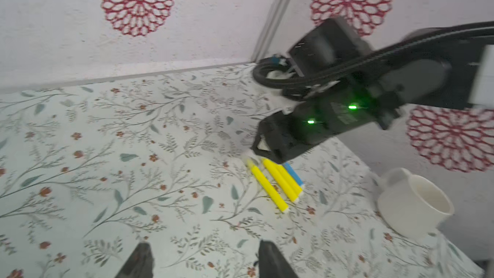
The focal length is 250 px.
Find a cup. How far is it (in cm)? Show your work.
Location: (413, 203)
Edges: (386, 222), (431, 182)
Size in the image = √((431 − 386)² + (222 − 182)²) = 60 px
Physical size ≈ 12.3 cm
Depth = focal length × physical size / size in the image = 250 × 12.3 / 60 = 51.2 cm
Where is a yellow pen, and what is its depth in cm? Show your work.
Location: (259, 176)
Edges: (246, 159), (287, 211)
Size in the image = √((287 − 246)² + (211 − 159)²) = 66 px
Physical size ≈ 12.1 cm
Depth = focal length × physical size / size in the image = 250 × 12.1 / 66 = 45.8 cm
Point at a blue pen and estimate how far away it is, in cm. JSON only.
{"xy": [291, 173], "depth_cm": 50.0}
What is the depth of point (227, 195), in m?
0.44
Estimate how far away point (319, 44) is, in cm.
27.8
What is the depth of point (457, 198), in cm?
56.2
